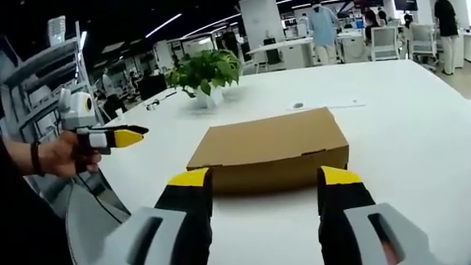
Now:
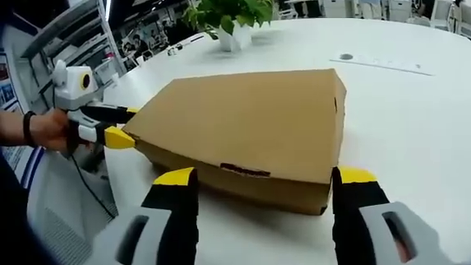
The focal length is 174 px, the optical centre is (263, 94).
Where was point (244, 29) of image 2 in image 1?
[218, 89]
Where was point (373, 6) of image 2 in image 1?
[328, 48]
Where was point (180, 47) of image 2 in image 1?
[157, 102]
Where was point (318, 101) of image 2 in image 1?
[276, 137]
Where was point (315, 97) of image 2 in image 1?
[275, 136]
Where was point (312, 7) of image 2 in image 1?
[272, 55]
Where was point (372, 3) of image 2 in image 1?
[327, 45]
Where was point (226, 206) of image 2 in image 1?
[234, 206]
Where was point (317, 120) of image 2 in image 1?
[277, 145]
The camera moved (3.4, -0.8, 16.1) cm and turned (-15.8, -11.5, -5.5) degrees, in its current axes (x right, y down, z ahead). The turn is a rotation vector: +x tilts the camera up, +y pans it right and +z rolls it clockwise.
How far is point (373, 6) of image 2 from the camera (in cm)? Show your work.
In image 1: (328, 48)
Lens distortion: too large to triangulate
Depth ≈ 192.8 cm
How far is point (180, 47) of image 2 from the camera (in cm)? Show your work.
In image 1: (157, 102)
Lens distortion: too large to triangulate
Depth ≈ 116.7 cm
